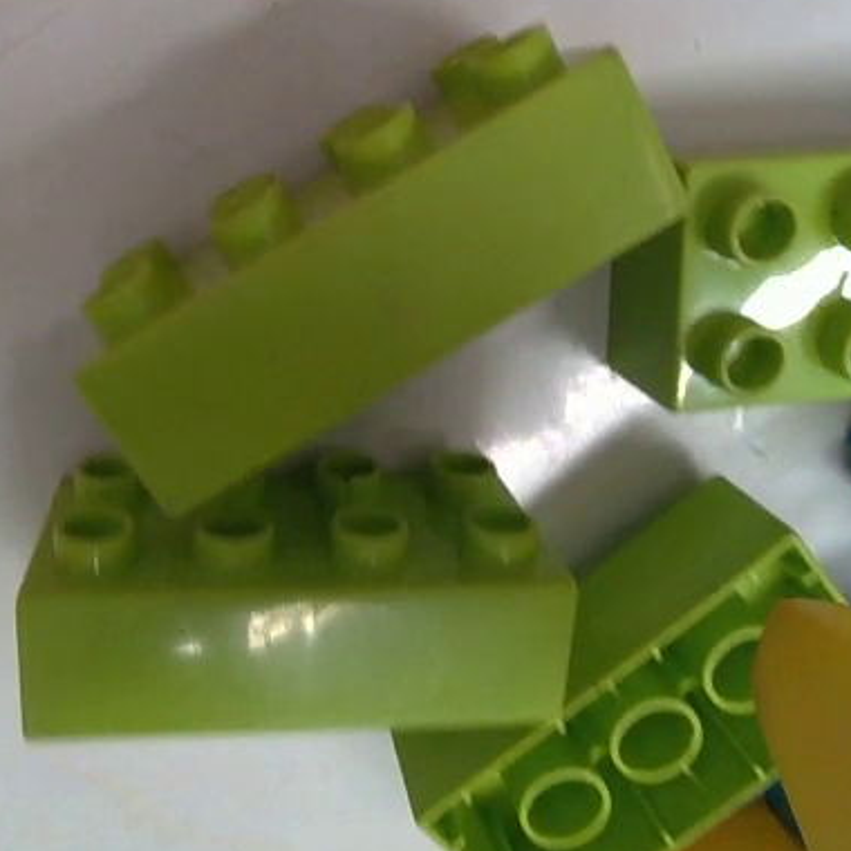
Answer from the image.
1. Taking the top-left corner as the origin, which would have the minimum y pixel coordinate, the green brick at pixel x=446, y=218 or the long green lego at pixel x=348, y=592?
A) the long green lego
B) the green brick
B
2. If you scatter-plot the objects' pixel coordinates on matplotlib's default y-up axes without inverting them, which of the green brick at pixel x=446, y=218 or the long green lego at pixel x=348, y=592 is plotted lower?
A) the long green lego
B) the green brick
B
